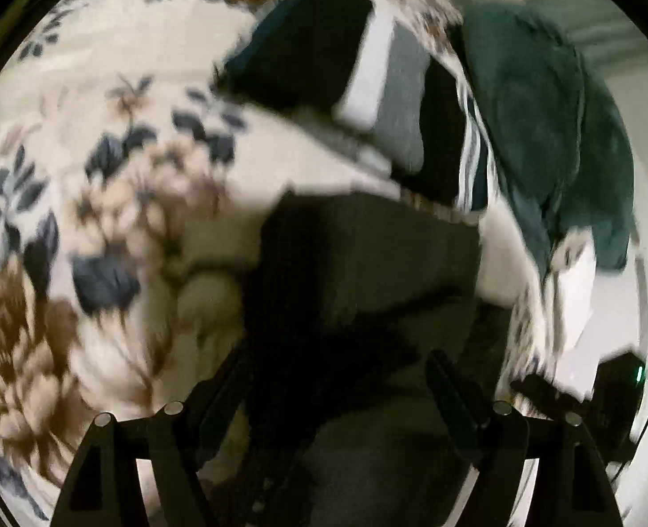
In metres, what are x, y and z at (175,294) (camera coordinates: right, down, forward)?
(-0.099, 0.020, 0.164)

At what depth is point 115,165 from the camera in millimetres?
150

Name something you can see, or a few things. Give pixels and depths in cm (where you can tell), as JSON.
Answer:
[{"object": "dark garment", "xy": [370, 261]}, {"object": "floral bedspread", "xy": [112, 190], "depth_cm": 14.8}, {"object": "teal garment", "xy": [547, 123]}]

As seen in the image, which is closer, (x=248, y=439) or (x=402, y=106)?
(x=248, y=439)

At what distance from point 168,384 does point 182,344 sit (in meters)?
0.030

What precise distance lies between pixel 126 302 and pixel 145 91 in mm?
175

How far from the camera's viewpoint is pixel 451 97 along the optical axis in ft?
0.919

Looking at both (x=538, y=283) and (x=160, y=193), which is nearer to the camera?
(x=160, y=193)

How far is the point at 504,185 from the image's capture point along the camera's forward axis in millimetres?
455

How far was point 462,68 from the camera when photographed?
1.462 feet

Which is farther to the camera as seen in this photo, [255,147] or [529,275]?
[529,275]

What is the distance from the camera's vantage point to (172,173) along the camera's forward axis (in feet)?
0.569

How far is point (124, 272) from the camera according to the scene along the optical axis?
0.147m

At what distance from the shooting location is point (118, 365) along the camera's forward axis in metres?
0.132

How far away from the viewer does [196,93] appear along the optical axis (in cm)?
18.7

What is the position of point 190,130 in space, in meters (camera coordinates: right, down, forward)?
(-0.107, -0.107, 0.183)

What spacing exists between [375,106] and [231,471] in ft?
1.040

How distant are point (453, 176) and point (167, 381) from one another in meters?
0.337
